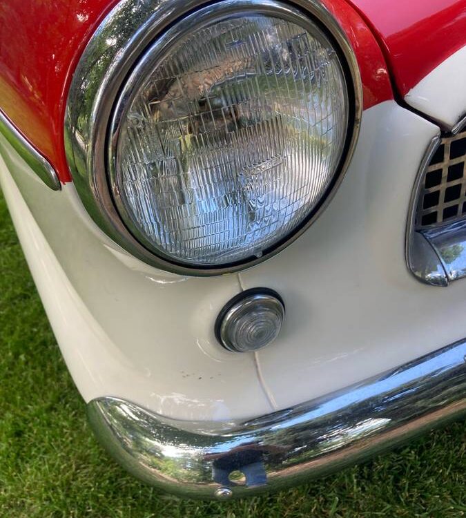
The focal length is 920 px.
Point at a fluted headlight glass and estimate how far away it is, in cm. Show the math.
Pixel: (228, 137)
Opposite edges: (154, 251), (307, 18)
Apparent size = √((307 - 154)² + (251 - 18)²) = 279 px
Physical size ≈ 17.3 cm
Depth = focal length · physical size / apparent size = 920 · 17.3 / 279 = 57.0 cm
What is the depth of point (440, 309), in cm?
72.2
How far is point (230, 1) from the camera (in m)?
0.53
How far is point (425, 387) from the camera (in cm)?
69.0
